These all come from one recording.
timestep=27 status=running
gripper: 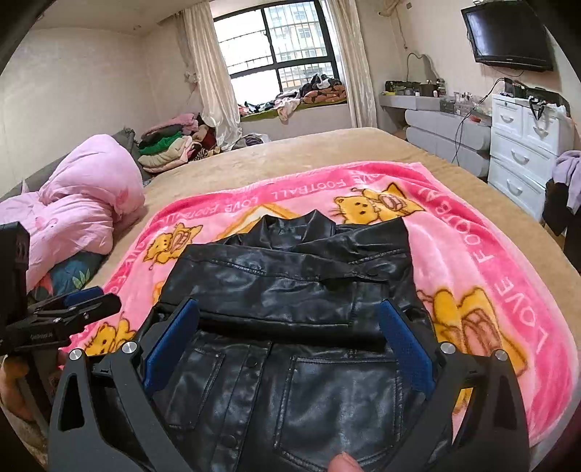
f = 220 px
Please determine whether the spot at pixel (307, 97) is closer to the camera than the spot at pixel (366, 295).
No.
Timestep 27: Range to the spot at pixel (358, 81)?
Roughly 2116 mm.
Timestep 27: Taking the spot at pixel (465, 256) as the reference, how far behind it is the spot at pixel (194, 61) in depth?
Roughly 1613 mm.
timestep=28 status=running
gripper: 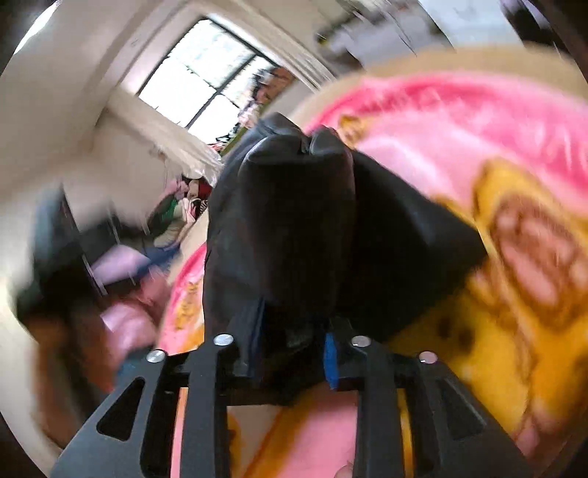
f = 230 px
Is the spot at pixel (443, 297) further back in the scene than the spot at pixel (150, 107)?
No.
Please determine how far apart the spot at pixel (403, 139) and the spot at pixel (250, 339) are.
Roughly 270 mm.
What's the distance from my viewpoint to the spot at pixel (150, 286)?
Roughly 898 mm.
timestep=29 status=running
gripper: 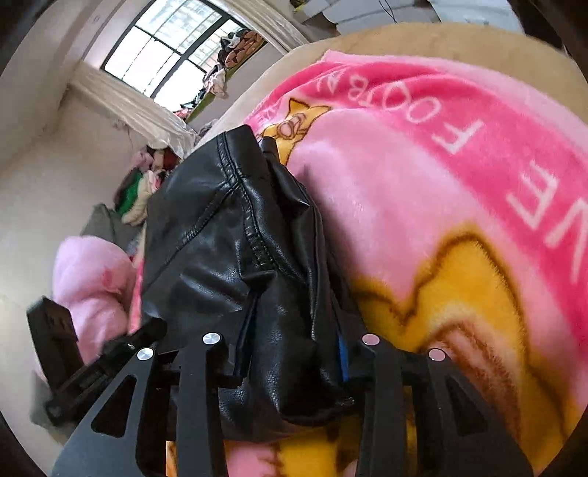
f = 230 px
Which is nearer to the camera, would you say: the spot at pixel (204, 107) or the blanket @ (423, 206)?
The blanket @ (423, 206).
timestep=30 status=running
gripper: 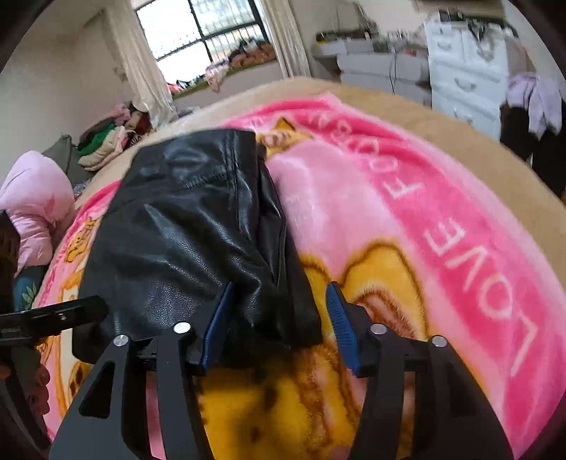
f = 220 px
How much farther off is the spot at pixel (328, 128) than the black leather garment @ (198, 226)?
Roughly 197 mm.
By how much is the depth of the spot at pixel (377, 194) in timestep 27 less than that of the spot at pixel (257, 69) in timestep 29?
1473 mm.
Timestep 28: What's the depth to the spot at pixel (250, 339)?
Roughly 80 mm.
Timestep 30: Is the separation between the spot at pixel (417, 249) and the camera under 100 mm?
No.
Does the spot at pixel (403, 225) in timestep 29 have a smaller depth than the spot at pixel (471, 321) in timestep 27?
Yes.
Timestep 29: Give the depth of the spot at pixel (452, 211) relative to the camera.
Roughly 114 mm.
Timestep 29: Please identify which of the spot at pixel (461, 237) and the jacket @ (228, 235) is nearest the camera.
The spot at pixel (461, 237).
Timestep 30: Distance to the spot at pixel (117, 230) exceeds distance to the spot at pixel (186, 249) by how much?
Roughly 28 mm.
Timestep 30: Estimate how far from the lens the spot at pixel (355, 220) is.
Roughly 194 mm.
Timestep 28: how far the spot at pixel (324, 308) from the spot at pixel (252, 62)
Roughly 3703 mm.
